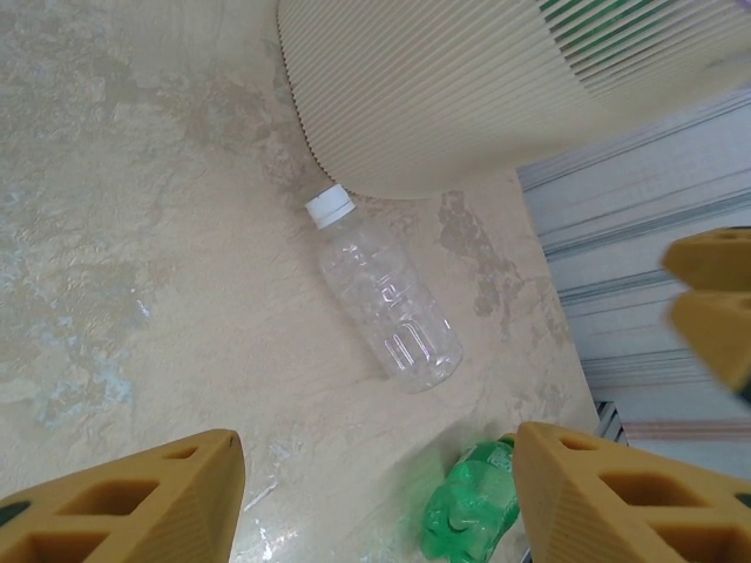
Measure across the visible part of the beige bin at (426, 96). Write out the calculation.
Real size ≈ 27.2 cm
Opposite edges: (295, 99), (701, 99)
Size in the image = 701 − 295 = 406 px
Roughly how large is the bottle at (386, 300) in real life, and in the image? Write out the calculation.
Real size ≈ 16.0 cm
Opposite edges: (320, 195), (438, 383)
Size in the image = √((438 − 320)² + (383 − 195)²) = 222 px
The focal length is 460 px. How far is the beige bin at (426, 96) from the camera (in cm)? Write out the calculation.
Distance = focal length × real size / size in the image = 460 × 27.2 / 406 = 30.8 cm
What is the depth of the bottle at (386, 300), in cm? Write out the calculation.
Distance = focal length × real size / size in the image = 460 × 16.0 / 222 = 33.2 cm
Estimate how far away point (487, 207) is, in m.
0.56
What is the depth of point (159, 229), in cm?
27.0
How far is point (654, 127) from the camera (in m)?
0.59
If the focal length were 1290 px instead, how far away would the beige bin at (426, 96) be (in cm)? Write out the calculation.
Distance = focal length × real size / size in the image = 1290 × 27.2 / 406 = 86.4 cm
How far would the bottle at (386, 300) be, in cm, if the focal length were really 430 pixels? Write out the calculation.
Distance = focal length × real size / size in the image = 430 × 16.0 / 222 = 31.0 cm
